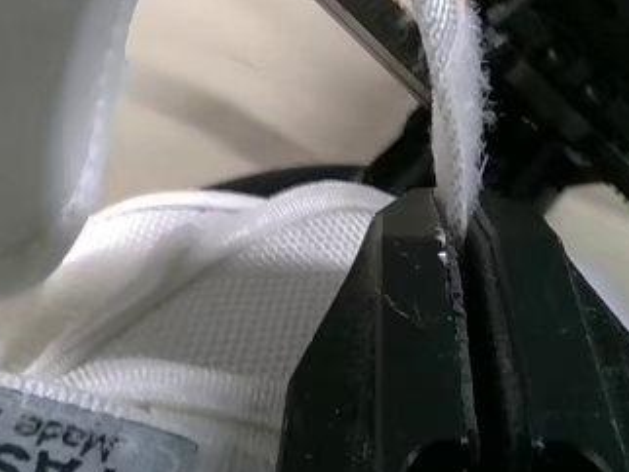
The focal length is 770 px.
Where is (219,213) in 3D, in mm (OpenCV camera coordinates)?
(-15, -4, 124)

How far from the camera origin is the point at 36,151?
0.338 feet

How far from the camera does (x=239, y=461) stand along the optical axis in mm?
83

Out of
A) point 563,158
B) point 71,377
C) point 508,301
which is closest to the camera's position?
point 508,301

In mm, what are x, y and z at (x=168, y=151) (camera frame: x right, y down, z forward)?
(-35, -21, 190)

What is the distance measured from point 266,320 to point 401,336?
0.043m

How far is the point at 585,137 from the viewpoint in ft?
0.475

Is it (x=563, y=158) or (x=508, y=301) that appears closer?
(x=508, y=301)

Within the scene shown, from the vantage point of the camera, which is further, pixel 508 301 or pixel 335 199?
pixel 335 199

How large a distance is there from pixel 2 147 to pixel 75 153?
0.016 metres

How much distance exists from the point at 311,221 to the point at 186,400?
38 mm

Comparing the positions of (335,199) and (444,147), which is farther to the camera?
(335,199)

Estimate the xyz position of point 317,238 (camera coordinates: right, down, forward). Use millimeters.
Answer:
(1, 0, 116)

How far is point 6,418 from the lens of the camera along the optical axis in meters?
0.082

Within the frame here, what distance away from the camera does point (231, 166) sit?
7.59 inches

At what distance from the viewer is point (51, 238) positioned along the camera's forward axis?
11.2 centimetres

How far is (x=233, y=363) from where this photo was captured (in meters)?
0.099

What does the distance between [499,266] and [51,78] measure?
6.1cm

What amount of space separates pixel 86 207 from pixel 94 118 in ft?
0.046

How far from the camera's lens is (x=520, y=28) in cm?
13.9

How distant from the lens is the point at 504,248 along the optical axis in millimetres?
74

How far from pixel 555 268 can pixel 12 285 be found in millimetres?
72

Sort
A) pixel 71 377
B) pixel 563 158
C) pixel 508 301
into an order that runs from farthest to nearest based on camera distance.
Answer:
1. pixel 563 158
2. pixel 71 377
3. pixel 508 301
